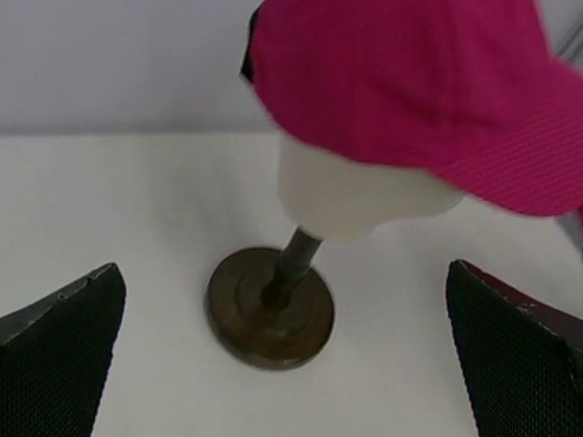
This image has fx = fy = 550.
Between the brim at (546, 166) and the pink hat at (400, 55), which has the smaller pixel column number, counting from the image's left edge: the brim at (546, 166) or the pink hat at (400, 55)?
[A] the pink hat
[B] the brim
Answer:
A
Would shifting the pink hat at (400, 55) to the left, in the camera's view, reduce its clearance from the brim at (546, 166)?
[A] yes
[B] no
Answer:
B
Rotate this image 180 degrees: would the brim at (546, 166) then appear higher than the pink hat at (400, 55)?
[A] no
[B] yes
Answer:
B
